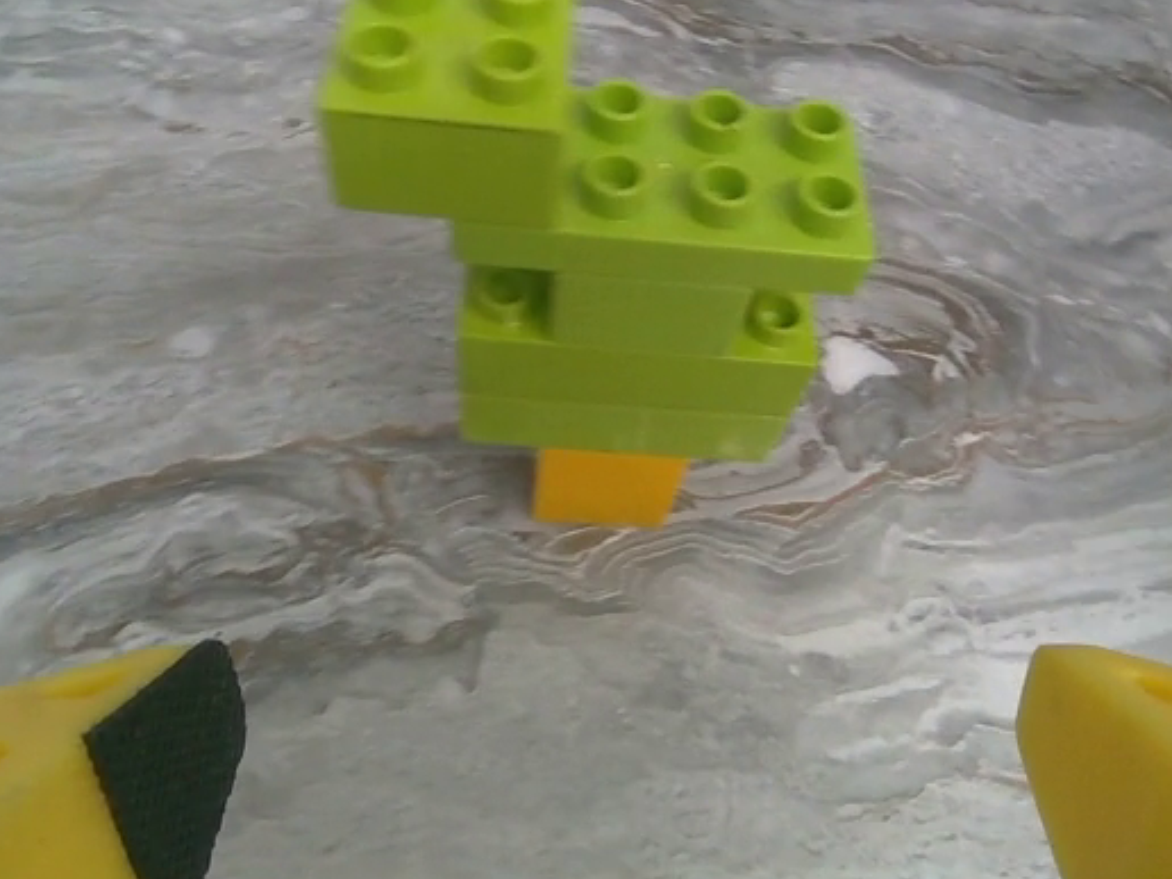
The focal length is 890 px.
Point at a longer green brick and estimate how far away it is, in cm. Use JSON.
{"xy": [557, 425], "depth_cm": 17.5}
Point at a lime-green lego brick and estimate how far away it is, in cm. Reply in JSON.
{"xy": [441, 98], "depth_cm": 11.4}
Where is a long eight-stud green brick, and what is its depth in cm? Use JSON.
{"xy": [648, 235], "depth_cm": 13.0}
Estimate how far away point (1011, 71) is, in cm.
33.6
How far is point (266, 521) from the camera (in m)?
0.209
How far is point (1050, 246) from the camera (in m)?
0.286
